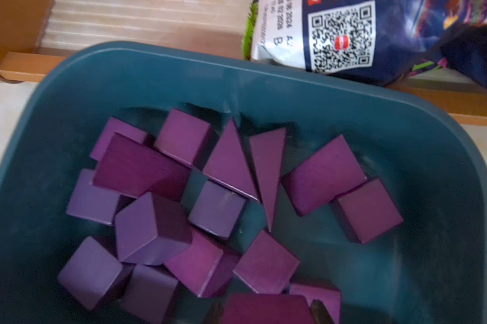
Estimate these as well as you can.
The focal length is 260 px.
the purple brick at (330, 174) actual length ... 0.049 meters
gripper opening for the purple brick at (330, 174) ... 0.029 meters
distance from camera to the purple brick at (330, 174) ... 0.164 meters
